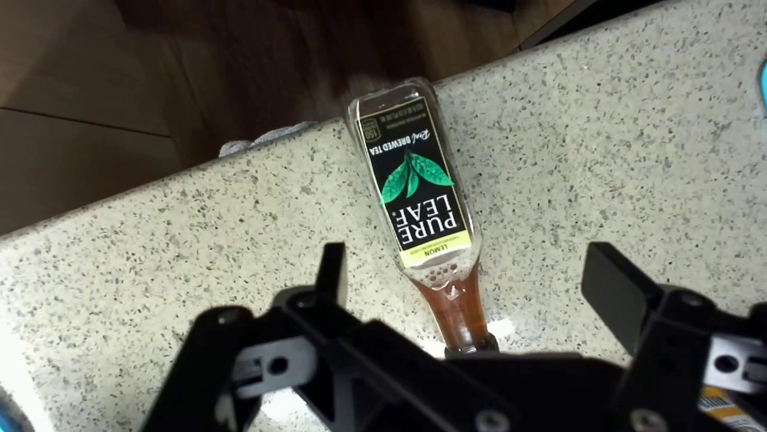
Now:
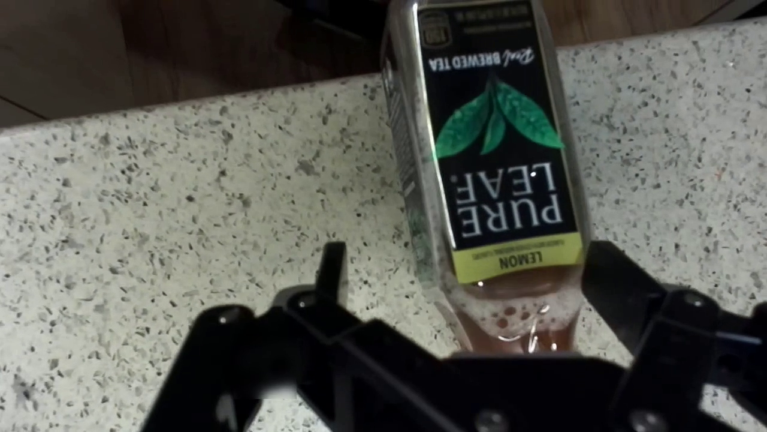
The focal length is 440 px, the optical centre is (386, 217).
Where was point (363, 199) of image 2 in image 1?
[344, 204]
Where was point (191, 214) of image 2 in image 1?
[244, 229]
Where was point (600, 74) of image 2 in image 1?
[491, 92]
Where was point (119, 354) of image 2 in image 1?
hidden
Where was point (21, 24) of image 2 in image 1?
[47, 44]
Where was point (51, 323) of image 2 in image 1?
[183, 301]
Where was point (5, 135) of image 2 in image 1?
[126, 199]
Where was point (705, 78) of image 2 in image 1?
[567, 81]
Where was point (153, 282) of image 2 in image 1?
[232, 271]
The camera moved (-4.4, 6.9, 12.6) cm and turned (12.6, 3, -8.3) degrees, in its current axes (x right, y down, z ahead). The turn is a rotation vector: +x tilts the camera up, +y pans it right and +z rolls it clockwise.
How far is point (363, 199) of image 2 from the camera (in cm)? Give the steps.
In image 1: (344, 204)
Lens distortion: small
With the camera's turn undone = (344, 204) rotated by (-12.6, -3, 8.3) degrees = (315, 294)
Disparity in y = 294 - 199 = 95 px
Pixels from centre = 294 - 217 = 77 px
Depth = (focal length * move down - pixels from centre * move ahead) / disparity = (440 * 6.9 - 77 * 12.6) / 95 = (3036 - 970.2) / 95 = 2065.8 / 95 = 21.7 cm
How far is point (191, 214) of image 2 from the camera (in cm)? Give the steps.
In image 1: (244, 229)
Lens distortion: small
With the camera's turn undone = (244, 229) rotated by (-12.6, -3, 8.3) degrees = (207, 305)
Disparity in y = 305 - 214 = 91 px
Pixels from centre = 305 - 217 = 88 px
Depth = (focal length * move down - pixels from centre * move ahead) / disparity = (440 * 6.9 - 88 * 12.6) / 91 = (3036 - 1108.8) / 91 = 1927.2 / 91 = 21.2 cm
